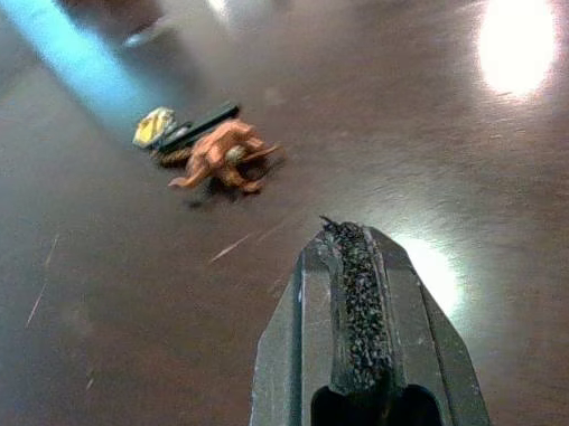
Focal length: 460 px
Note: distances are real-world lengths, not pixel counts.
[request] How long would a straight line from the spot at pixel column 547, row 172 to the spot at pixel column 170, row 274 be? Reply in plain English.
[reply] Approximately 126 millimeters.
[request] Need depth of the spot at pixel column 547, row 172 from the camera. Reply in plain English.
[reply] 126 millimeters.
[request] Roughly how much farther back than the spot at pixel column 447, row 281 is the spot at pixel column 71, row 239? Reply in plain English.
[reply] Close to 80 millimeters.
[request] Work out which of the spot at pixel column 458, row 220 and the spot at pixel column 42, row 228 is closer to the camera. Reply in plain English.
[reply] That would be the spot at pixel column 458, row 220.
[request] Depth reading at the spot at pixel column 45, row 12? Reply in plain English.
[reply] Its depth is about 478 millimeters.
